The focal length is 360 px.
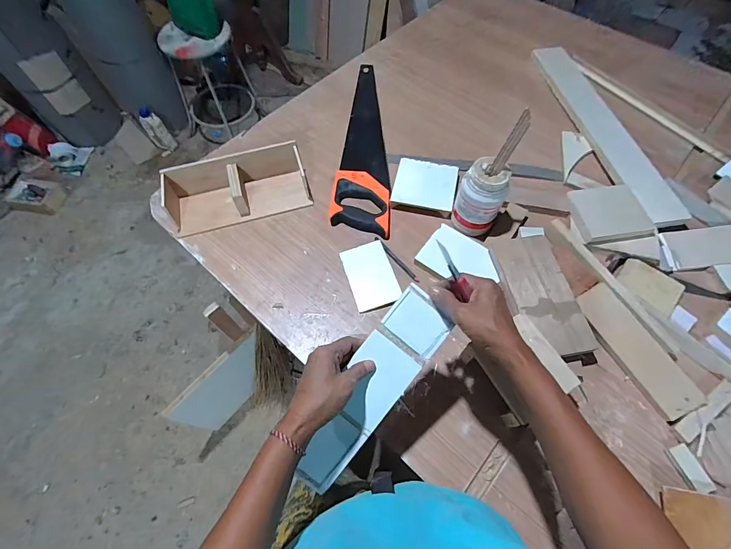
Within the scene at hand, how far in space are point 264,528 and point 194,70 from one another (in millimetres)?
2330

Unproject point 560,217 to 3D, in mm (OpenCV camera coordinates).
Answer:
(367, -107, 679)

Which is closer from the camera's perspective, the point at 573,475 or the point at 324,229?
the point at 573,475

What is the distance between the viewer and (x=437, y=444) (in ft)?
1.678

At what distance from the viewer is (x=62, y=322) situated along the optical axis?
4.777 feet

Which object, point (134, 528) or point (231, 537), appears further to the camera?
point (134, 528)

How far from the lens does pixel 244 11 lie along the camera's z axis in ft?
6.163

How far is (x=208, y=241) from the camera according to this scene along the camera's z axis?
26.68 inches

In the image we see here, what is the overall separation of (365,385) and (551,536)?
0.312 meters

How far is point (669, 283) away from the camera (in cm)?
60.4

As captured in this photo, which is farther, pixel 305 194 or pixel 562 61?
pixel 562 61

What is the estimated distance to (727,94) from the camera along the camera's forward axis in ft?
2.938

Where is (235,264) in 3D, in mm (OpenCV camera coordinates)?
(-235, -19, 655)

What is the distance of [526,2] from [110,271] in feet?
6.005

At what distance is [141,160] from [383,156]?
5.167 ft

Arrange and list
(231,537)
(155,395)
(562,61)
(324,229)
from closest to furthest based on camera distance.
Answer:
(231,537), (324,229), (562,61), (155,395)

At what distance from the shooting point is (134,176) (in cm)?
176.4

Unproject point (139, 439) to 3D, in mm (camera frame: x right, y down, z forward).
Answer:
(-760, 557, 1215)

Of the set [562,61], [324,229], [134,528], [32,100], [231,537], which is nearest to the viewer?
[231,537]

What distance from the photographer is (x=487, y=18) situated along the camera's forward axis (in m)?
1.084

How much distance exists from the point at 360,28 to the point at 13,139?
5.782ft

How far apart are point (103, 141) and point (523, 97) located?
2.030 m

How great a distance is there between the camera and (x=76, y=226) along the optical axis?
1.654 metres
